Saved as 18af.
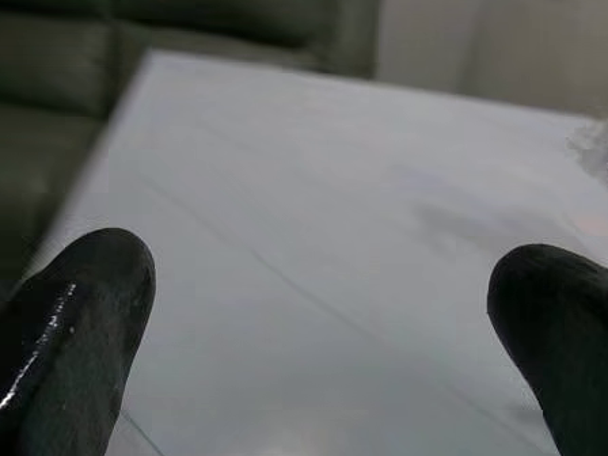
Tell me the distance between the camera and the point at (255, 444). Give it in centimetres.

19.3 centimeters

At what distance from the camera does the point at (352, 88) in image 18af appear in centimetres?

78.4 centimeters

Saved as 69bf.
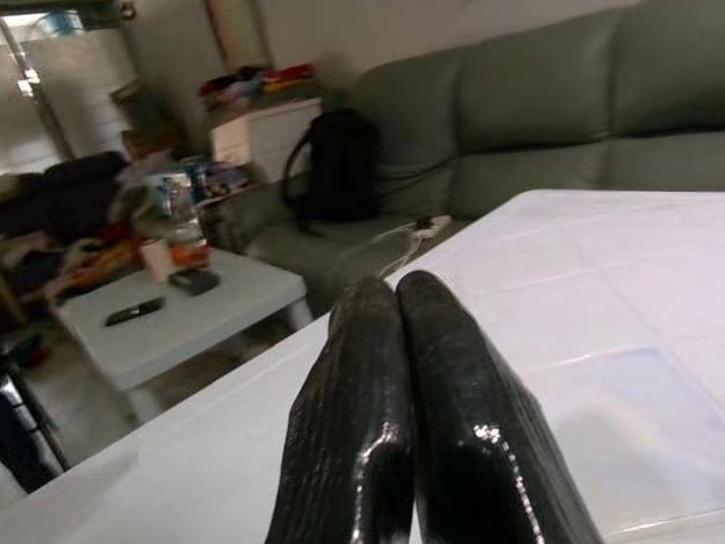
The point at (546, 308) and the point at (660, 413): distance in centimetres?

12.6 centimeters

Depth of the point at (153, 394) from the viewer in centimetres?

102.3 centimeters

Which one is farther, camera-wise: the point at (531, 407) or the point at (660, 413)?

the point at (660, 413)

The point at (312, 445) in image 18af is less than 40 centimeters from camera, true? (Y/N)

Y

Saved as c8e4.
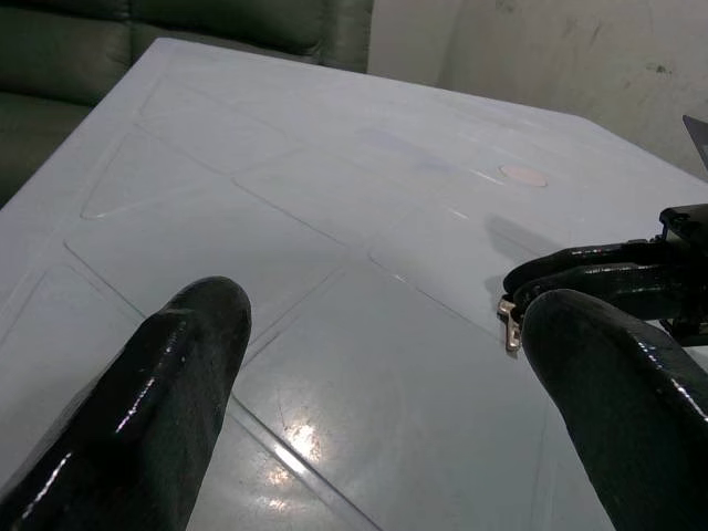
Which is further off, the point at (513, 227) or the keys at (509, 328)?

the point at (513, 227)

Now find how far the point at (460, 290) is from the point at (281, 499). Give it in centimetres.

14.5 centimeters

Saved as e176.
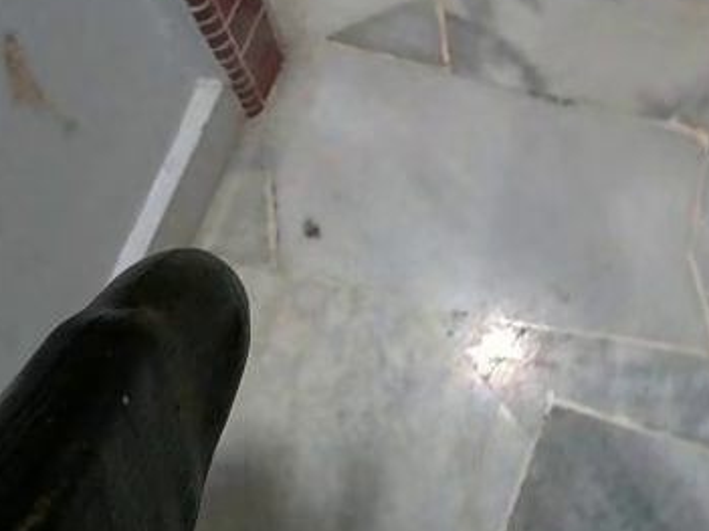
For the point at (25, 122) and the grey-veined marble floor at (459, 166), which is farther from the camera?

the grey-veined marble floor at (459, 166)

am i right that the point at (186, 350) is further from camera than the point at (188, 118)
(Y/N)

N

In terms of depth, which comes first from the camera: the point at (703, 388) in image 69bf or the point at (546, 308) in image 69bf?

the point at (703, 388) in image 69bf

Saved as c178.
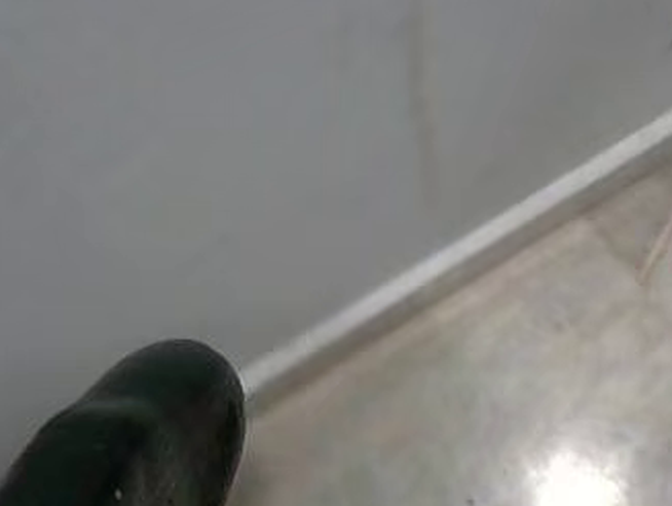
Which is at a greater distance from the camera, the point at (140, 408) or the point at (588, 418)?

the point at (588, 418)

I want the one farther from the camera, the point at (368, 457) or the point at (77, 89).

the point at (368, 457)

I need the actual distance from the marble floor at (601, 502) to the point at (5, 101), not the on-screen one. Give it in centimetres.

54.0 centimeters

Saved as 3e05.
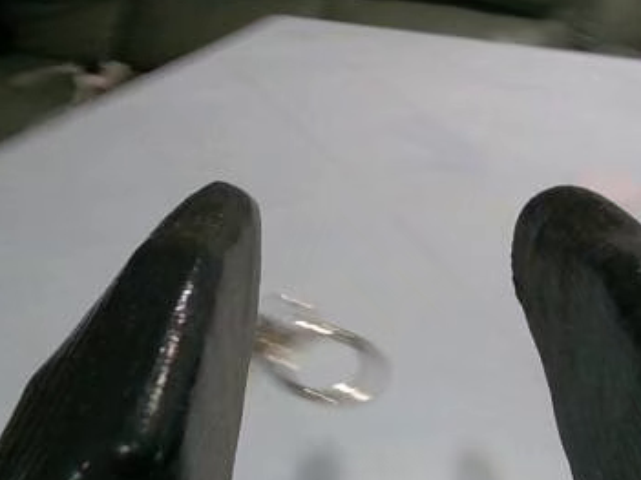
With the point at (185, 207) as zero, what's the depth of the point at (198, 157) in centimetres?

40.4 centimeters

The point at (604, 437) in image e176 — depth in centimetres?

63.9 centimeters

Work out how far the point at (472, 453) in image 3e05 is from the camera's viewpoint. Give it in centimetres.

27.0 centimeters

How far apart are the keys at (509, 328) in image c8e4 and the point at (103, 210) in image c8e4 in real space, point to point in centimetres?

21.3 centimeters

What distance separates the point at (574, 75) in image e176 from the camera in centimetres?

69.5 centimeters

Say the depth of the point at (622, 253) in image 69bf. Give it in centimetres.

41.0 centimeters

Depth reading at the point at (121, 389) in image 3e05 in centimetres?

6.2 centimeters

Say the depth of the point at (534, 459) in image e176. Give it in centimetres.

64.2 centimeters

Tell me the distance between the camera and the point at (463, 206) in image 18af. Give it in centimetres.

42.1 centimeters

